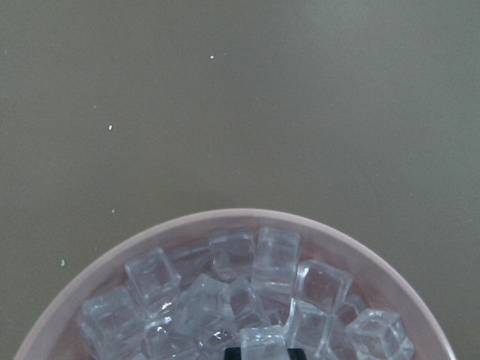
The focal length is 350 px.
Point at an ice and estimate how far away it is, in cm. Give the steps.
Position in the image: (377, 335)
Endpoints: (347, 334), (405, 334)
Size in pixels = 405 - 347 = 58 px
Physical size ≈ 2.7 cm
Distance from the camera = focal length · physical size / size in pixels = 350 · 2.7 / 58 = 16.3 cm
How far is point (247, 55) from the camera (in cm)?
27.7
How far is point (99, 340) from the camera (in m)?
0.159
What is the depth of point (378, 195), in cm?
26.6
